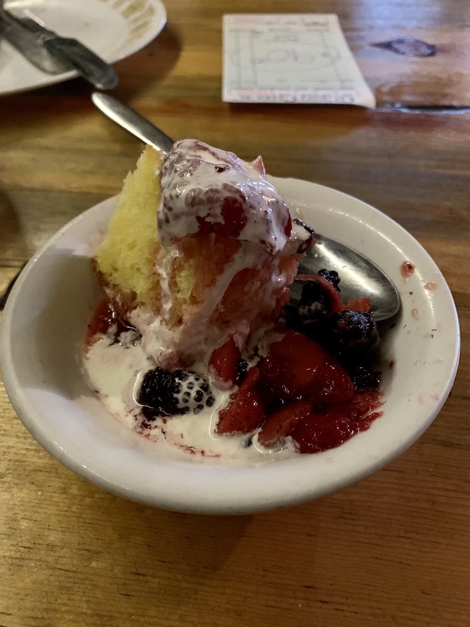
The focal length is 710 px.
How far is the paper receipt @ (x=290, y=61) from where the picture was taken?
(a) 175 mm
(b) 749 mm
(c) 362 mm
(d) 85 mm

(c)

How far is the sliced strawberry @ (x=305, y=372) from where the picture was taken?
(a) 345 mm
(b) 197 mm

(b)

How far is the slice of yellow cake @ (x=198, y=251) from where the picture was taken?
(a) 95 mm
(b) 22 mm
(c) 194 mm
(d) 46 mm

(c)

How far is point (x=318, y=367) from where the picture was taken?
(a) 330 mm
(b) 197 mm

(b)

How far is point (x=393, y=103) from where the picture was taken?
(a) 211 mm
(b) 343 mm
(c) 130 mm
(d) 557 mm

(b)

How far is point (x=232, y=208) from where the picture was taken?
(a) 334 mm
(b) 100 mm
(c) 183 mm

(c)

